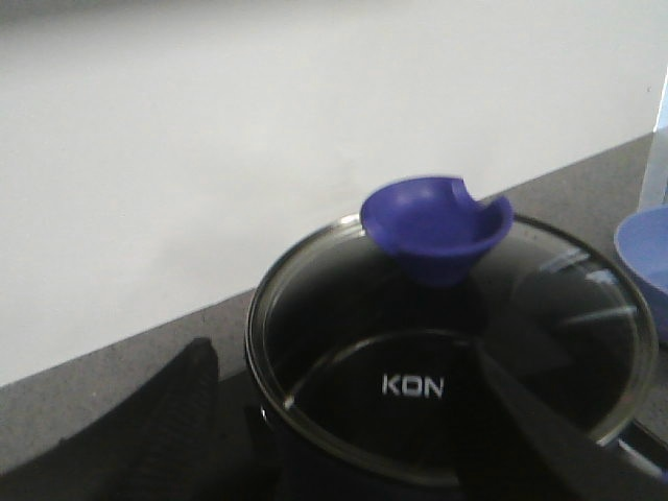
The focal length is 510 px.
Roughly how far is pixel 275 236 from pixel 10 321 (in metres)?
0.227

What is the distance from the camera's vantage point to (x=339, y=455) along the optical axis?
0.177m

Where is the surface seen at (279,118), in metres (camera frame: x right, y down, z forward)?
(-0.048, -0.096, 0.443)

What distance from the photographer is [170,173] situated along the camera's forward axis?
0.421 m

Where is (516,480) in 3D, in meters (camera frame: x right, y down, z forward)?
(0.027, 0.038, 0.078)

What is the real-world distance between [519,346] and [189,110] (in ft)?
1.001

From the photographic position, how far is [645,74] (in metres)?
0.638

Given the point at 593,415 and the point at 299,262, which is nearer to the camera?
the point at 593,415

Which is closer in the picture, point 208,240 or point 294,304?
point 294,304

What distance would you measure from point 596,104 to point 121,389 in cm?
59.3

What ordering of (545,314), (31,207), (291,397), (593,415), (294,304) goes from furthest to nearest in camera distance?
(31,207), (294,304), (545,314), (291,397), (593,415)

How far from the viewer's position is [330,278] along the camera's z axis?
0.878 feet

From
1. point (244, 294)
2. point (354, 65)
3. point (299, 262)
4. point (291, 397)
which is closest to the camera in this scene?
point (291, 397)

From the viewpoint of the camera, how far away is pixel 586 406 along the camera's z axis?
7.30 inches

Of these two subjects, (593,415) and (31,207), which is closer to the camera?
(593,415)

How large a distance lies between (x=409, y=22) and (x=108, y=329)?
38.1 centimetres

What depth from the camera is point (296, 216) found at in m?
0.494

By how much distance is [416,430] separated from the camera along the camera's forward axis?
18.9 centimetres

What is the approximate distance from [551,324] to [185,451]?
180mm

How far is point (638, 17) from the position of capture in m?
0.587

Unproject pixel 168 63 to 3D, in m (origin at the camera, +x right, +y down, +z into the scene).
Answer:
(-0.124, -0.124, 0.386)

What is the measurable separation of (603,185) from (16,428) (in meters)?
0.624

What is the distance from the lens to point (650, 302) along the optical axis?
369mm
